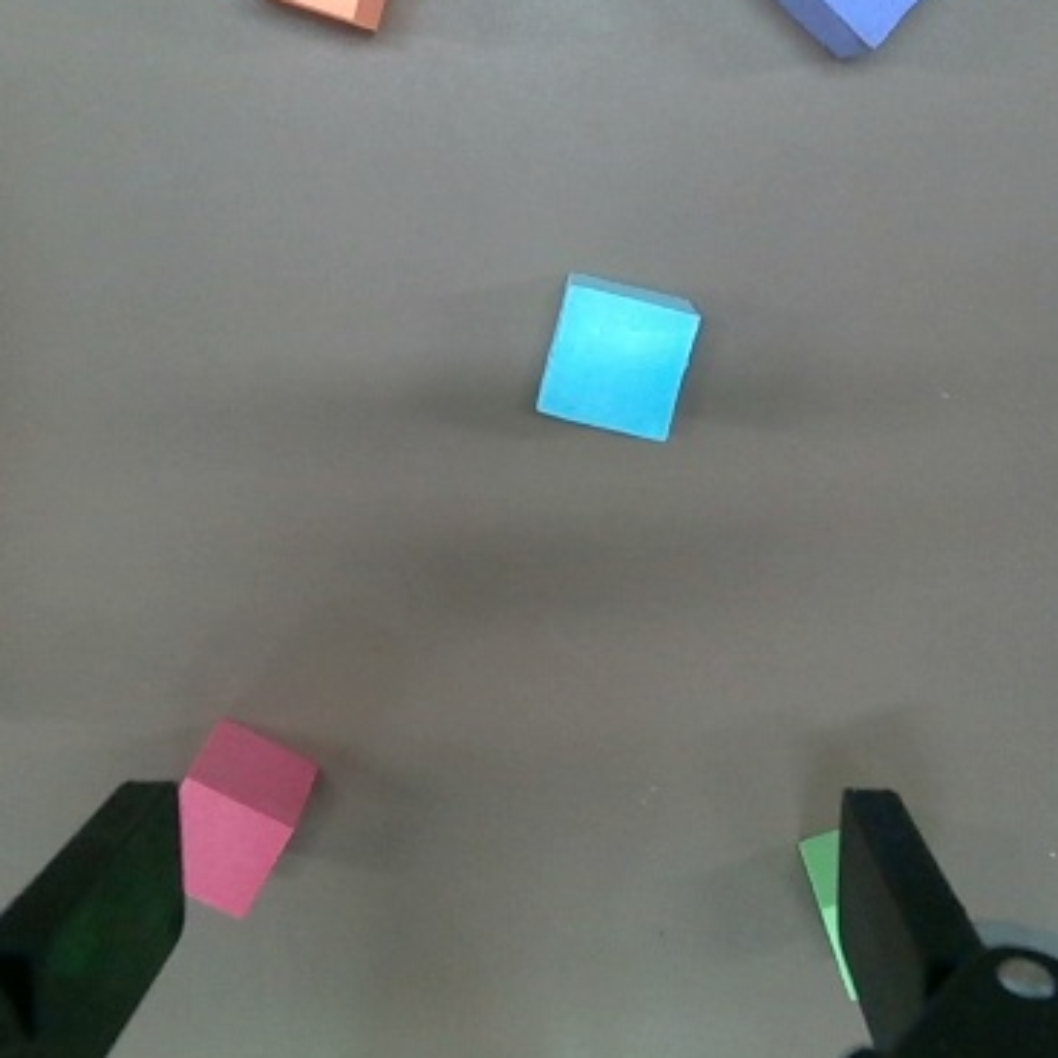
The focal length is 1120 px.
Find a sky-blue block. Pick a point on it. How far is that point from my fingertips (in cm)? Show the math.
Where the fingertips would meet: pixel (515, 812), depth ≈ 16.4 cm
Sky-blue block: pixel (624, 335), depth ≈ 49.8 cm
Forward = object depth - fingertip depth = 49.8 - 16.4 = 33.4 cm
Right of the fingertips ≈ 2.7 cm
Down from the fingertips ≈ -8.6 cm
Distance = sqrt(forward^2 + right^2 + down^2) = sqrt(33.4^2 + 2.7^2 + (-8.6)^2) = 34.6 cm
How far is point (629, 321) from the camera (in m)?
0.497
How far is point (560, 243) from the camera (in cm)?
54.9
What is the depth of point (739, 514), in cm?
58.0
